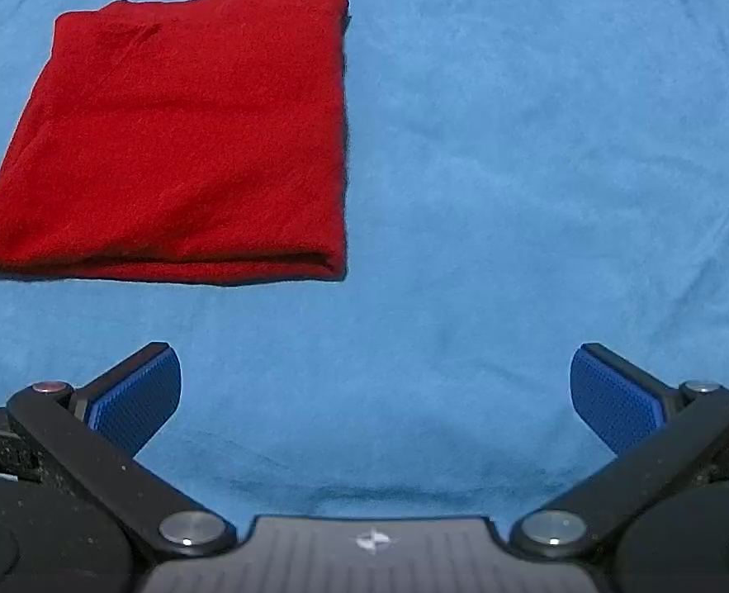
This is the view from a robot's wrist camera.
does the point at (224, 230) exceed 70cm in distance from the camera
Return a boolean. false
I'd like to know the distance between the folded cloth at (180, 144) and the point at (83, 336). ~14.5cm
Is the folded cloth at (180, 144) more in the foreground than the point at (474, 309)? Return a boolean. false
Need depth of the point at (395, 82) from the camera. ~42.5cm
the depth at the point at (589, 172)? ~38.0cm
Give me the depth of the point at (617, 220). ~35.9cm
